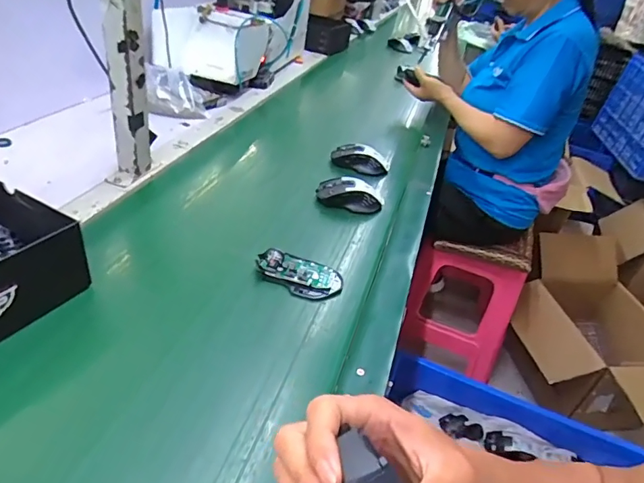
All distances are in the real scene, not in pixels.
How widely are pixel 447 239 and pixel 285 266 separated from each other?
0.71 metres

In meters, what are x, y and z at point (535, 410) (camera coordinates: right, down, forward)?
(0.493, 0.390, 1.058)

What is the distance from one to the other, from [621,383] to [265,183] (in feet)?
3.52

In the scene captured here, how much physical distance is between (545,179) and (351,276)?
0.72 m

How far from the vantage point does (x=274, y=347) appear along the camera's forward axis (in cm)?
51.3

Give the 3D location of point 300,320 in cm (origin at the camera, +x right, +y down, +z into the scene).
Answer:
(-2.6, 9.6, 55.3)

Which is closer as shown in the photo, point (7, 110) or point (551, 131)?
point (7, 110)

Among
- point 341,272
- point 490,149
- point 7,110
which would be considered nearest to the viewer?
point 341,272

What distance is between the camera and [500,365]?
1477mm

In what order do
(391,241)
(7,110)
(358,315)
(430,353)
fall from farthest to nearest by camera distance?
1. (430,353)
2. (7,110)
3. (391,241)
4. (358,315)

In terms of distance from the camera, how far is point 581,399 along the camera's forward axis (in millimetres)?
1288

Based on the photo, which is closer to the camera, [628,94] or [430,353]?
[430,353]

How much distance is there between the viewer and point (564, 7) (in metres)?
0.95

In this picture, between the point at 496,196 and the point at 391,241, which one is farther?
the point at 496,196

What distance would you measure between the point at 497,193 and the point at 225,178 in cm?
65.9

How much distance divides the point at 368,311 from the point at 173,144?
0.53 metres

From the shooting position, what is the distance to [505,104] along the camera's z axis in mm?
1025

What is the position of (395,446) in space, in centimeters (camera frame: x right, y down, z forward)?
(4.2, 11.6, 26.0)

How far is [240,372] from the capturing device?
18.93 inches

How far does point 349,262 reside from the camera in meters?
0.66

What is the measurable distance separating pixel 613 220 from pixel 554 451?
136.8cm

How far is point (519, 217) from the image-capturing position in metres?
1.16

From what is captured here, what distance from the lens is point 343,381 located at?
19.48 inches
